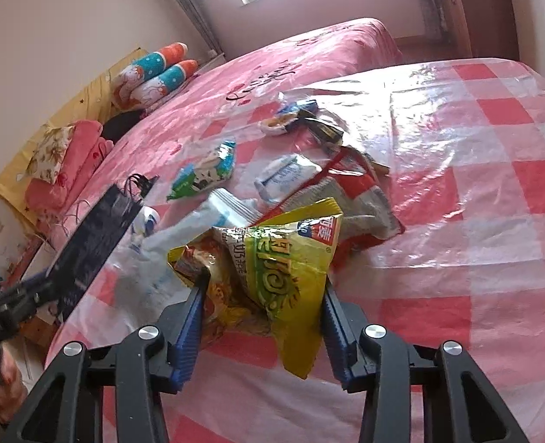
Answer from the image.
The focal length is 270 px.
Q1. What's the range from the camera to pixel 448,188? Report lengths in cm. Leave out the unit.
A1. 17.1

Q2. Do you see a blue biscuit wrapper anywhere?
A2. yes

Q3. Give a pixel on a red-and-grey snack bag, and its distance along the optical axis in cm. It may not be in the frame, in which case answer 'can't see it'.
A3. 355,196, 16.0 centimetres

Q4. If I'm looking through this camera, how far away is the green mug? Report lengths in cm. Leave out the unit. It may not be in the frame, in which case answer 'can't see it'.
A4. can't see it

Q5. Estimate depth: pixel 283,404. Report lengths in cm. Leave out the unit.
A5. 13.0

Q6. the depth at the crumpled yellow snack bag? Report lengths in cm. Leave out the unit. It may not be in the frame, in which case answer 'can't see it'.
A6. 10.0

